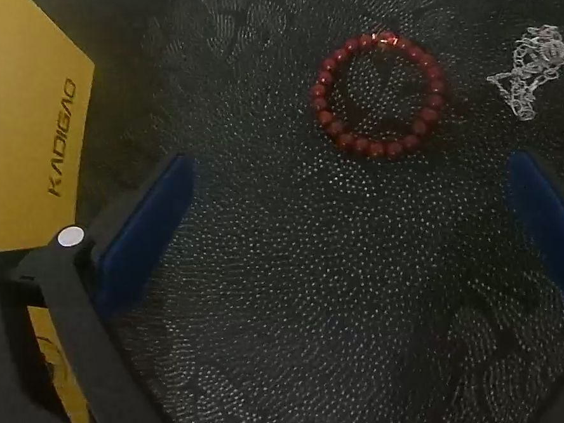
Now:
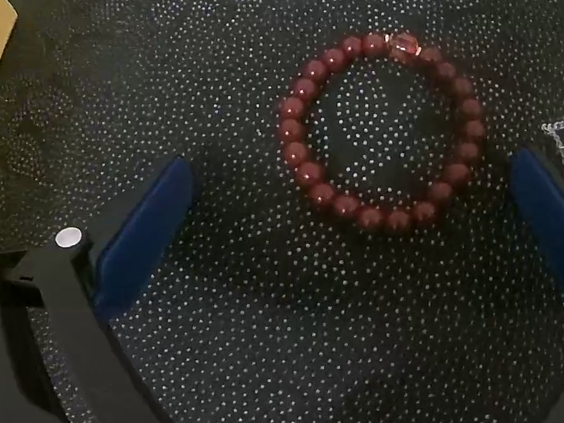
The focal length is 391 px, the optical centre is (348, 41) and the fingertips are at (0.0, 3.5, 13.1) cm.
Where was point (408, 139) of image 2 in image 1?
[396, 99]
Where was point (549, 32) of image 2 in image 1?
[491, 12]
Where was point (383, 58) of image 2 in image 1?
[373, 50]
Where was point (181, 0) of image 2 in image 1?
[228, 33]
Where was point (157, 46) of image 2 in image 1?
[217, 68]
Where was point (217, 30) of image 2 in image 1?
[259, 50]
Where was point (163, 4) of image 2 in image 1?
[215, 38]
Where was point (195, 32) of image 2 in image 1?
[244, 53]
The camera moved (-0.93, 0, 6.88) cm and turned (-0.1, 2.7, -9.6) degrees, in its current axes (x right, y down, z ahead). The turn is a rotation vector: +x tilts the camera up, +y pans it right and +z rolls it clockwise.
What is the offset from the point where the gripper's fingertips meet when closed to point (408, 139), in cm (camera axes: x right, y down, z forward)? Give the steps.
Same point in image 1: (396, 99)
Lens distortion: small
Corrected for the turn = (396, 99) rotated by (0.1, -2.7, 9.6) degrees = (367, 104)
Shift in x = 367 − 408 = -41 px
Pixels from centre = 367 − 348 = 19 px
Depth = (focal length × move right − pixels from centre × move ahead) / shift = (391 × (-0.93) − 19 × 6.88) / (-41) = (-363.63 − 130.72) / (-41) = -494.35 / (-41) = 12.1 cm
Right of the camera = (x − centre x) × depth / focal length = (408 − 348) × 12.1 / 391 = 1.9 cm
Down from the camera = (y − centre y) × depth / focal length = (139 − 41) × 12.1 / 391 = 3.0 cm
From the fingertips = (right, down, depth) − fingertips = (1.9, 3.0, 12.1) − (0.0, 3.5, 13.1) = (1.9, -0.5, -1.0) cm
Between the fingers? yes
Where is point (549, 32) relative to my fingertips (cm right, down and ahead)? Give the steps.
Same point in image 1: (491, 12)
Lens distortion: too large to triangulate
Depth by eye ≈ 14.1 cm
Right of the camera ≈ 8.0 cm
Down from the camera ≈ -0.3 cm
From the fingertips = (right, down, depth) − fingertips = (8.0, -0.3, 14.1) − (0.0, 3.5, 13.1) = (8.0, -3.8, 1.0) cm
Between the fingers? no
